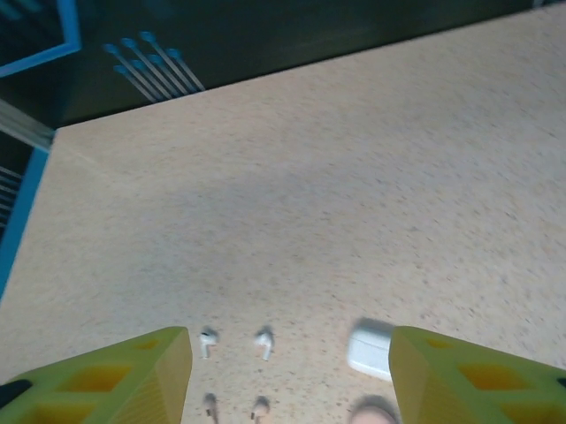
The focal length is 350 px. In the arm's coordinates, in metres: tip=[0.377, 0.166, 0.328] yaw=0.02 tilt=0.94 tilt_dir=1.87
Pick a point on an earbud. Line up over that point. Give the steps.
Earbud: at (263, 339)
Going straight down, the gripper lands at: (396, 363)
Error right in the picture ≈ -0.145 m
Error up in the picture ≈ 0.028 m
Picture right, in the arm's axes = (cos(yaw), sin(yaw)) = (cos(0.02), sin(0.02)) = (1.000, 0.020)
Picture up, in the arm's axes = (-sin(yaw), cos(yaw)) = (-0.020, 1.000)
Move = error right × picture right + error up × picture up = -0.145 × (1.000, 0.020) + 0.028 × (-0.020, 1.000) = (-0.146, 0.025) m
Goal = tip + move = (0.377, 0.166) + (-0.146, 0.025) = (0.231, 0.191) m
Distance to move = √((-0.146)² + 0.025²) = 0.148 m
Already lined up (within 0.02 m)? 0.148 ≥ 0.02, so no
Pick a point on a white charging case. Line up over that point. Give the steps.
White charging case: at (368, 346)
Going straight down, the gripper lands at: (396, 363)
Error right in the picture ≈ -0.024 m
Error up in the picture ≈ 0.015 m
Picture right, in the arm's axes = (cos(yaw), sin(yaw)) = (cos(0.02), sin(0.02)) = (1.000, 0.020)
Picture up, in the arm's axes = (-sin(yaw), cos(yaw)) = (-0.020, 1.000)
Move = error right × picture right + error up × picture up = -0.024 × (1.000, 0.020) + 0.015 × (-0.020, 1.000) = (-0.024, 0.015) m
Goal = tip + move = (0.377, 0.166) + (-0.024, 0.015) = (0.353, 0.181) m
Distance to move = √((-0.024)² + 0.015²) = 0.028 m
Already lined up (within 0.02 m)? 0.028 ≥ 0.02, so no
